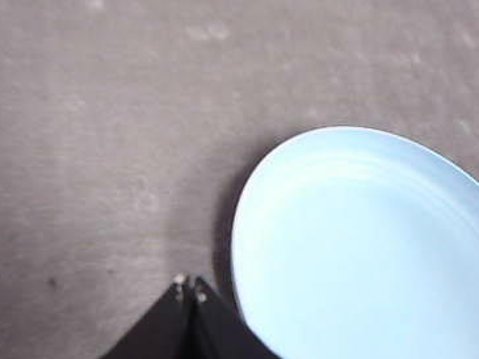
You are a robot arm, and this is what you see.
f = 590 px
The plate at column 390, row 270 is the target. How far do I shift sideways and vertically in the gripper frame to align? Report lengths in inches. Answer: Go 4.6 inches to the right and 3.9 inches down.
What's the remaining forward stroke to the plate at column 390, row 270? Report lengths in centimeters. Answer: Looks like 19.1 centimeters.
